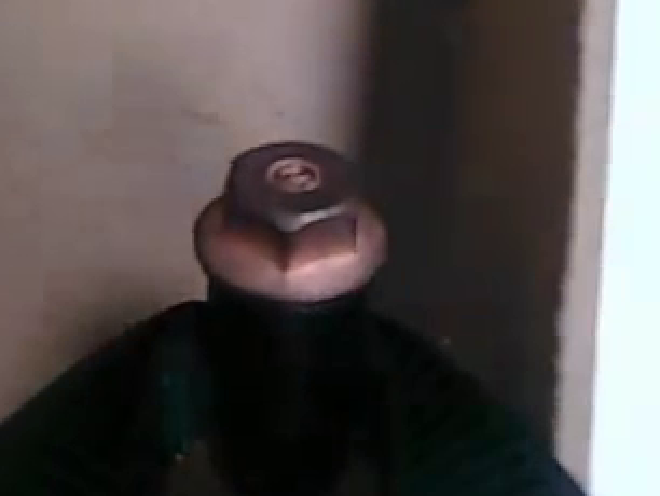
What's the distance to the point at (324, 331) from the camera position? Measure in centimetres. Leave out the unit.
12
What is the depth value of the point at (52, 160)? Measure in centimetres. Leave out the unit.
18
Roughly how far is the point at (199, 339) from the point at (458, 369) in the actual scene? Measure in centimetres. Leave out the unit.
3
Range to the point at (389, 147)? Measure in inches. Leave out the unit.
7
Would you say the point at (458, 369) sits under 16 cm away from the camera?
Yes.
